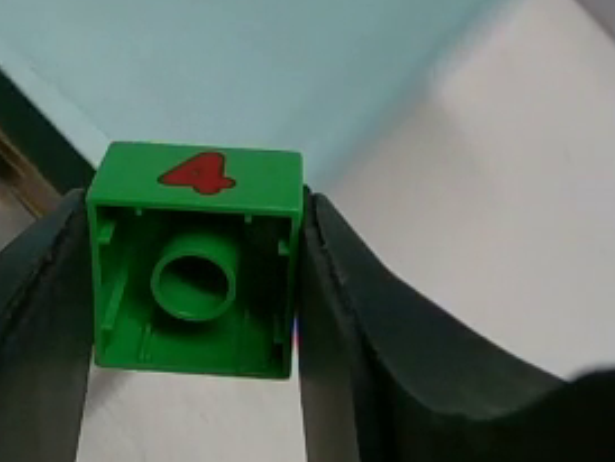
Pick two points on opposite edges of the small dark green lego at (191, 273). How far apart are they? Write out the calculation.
Physical size ≈ 3.6 cm
Opposite edges: (185, 370), (199, 146)
Size in the image = sqrt((199 - 185)^2 + (370 - 146)^2) = 224 px
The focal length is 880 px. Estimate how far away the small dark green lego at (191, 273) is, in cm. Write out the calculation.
Depth = focal length * physical size / size in the image = 880 * 3.6 / 224 = 14.1 cm
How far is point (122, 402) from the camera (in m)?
0.42
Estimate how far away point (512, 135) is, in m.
0.51
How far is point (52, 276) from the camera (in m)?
0.11
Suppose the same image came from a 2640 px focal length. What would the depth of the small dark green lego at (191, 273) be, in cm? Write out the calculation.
Depth = focal length * physical size / size in the image = 2640 * 3.6 / 224 = 42.4 cm
